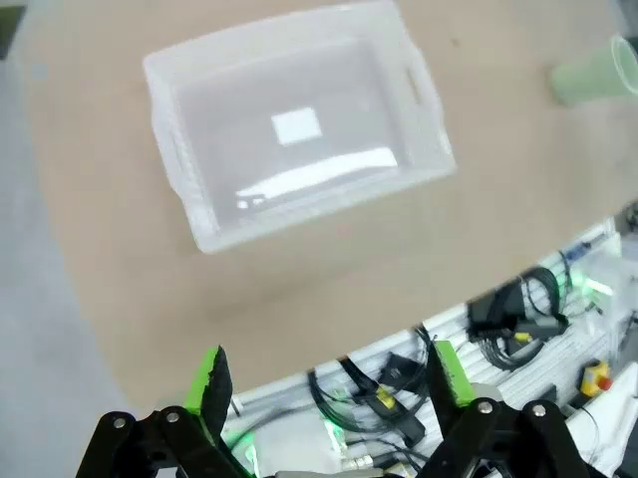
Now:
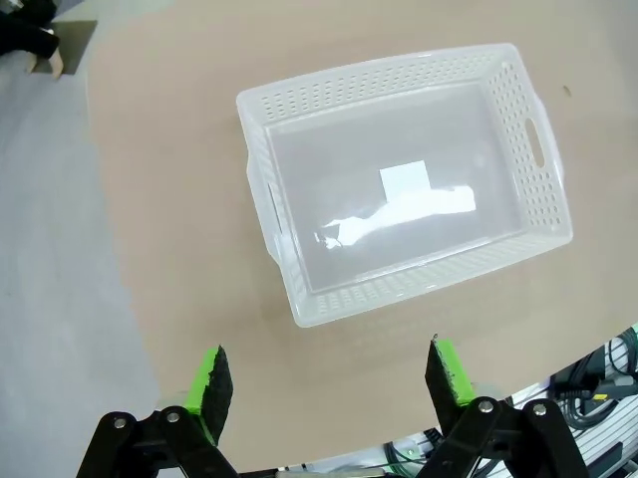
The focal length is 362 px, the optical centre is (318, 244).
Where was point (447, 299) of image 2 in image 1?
[341, 229]
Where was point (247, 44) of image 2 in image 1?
[158, 17]
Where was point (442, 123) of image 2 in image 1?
[329, 74]
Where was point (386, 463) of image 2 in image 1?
[313, 403]
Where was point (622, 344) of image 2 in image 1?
[541, 286]
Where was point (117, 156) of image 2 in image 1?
[46, 124]
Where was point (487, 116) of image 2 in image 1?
[373, 66]
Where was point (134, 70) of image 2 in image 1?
[60, 47]
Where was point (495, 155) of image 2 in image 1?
[381, 100]
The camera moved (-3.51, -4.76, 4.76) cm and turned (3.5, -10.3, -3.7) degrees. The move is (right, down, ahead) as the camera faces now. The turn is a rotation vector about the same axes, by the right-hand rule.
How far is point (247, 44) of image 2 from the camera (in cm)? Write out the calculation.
Match in image 1: (158, 17)
Lens distortion: too large to triangulate
Estimated depth ≈ 36.1 cm
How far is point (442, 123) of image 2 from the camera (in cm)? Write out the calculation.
Match in image 1: (329, 74)
Lens distortion: too large to triangulate
Estimated depth ≈ 36.8 cm
